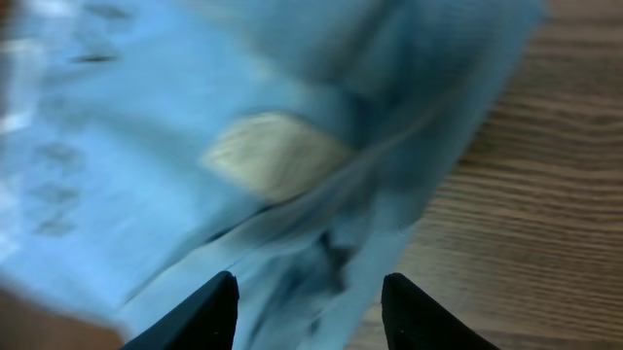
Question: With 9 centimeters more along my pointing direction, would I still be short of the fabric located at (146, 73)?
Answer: No

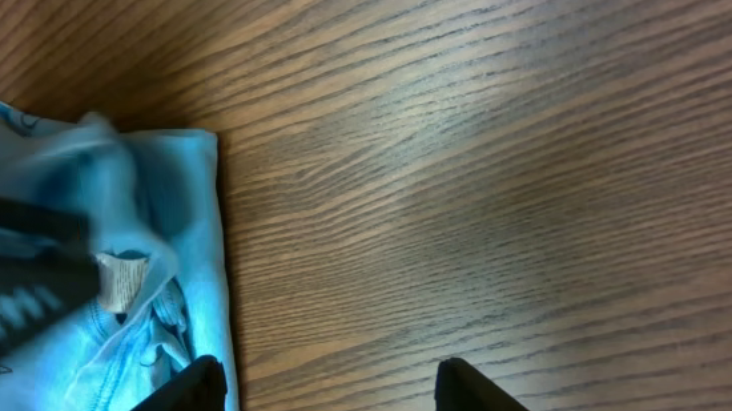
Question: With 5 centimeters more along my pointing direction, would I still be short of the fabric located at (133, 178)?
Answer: Yes

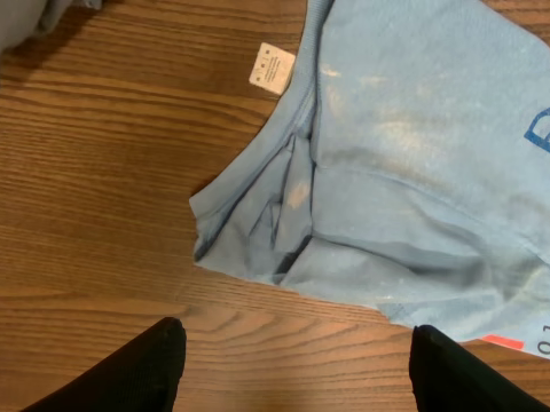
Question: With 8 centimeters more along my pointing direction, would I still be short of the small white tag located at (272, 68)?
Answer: Yes

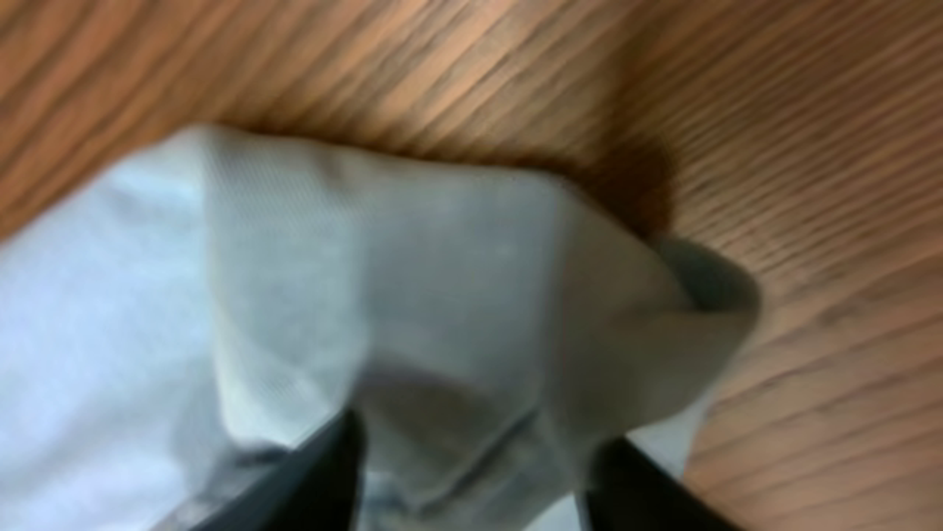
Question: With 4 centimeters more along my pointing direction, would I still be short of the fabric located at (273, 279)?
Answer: No

